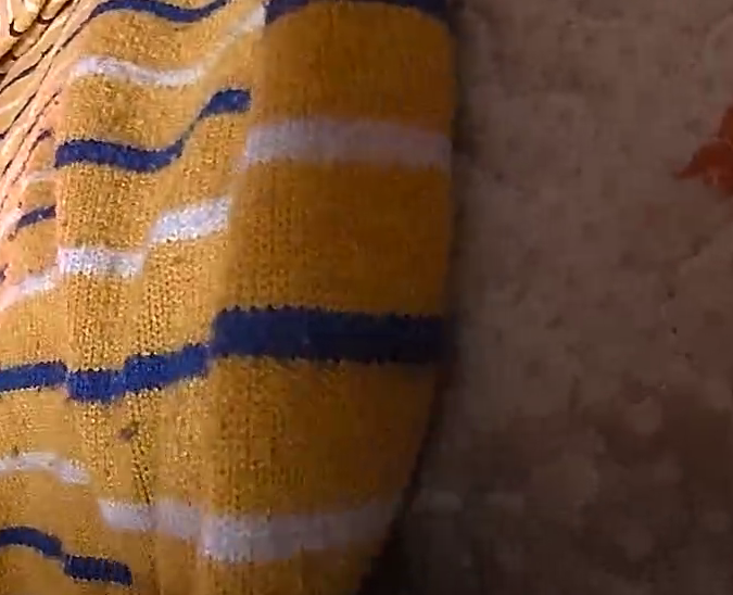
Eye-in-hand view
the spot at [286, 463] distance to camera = 0.075 meters
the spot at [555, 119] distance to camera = 0.083 meters
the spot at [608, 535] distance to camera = 0.074 meters
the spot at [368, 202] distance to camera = 0.081 meters
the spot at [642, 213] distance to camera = 0.072 meters
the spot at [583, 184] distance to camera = 0.078 meters
